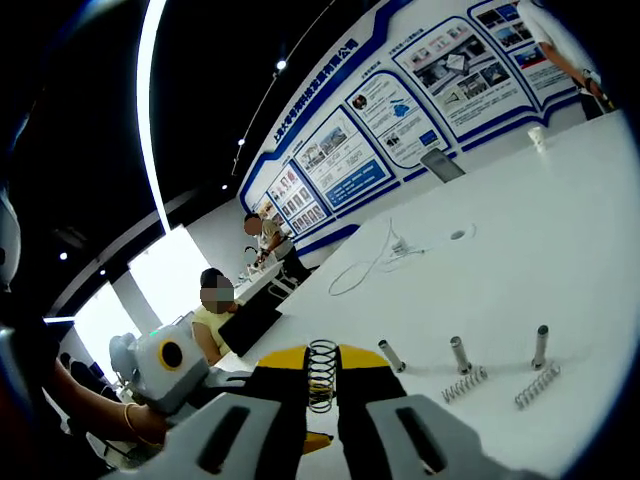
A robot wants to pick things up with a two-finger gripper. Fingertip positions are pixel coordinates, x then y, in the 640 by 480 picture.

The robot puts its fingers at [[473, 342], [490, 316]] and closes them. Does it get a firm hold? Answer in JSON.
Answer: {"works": false, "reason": "misses"}

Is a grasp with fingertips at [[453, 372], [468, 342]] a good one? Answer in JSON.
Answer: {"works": true}

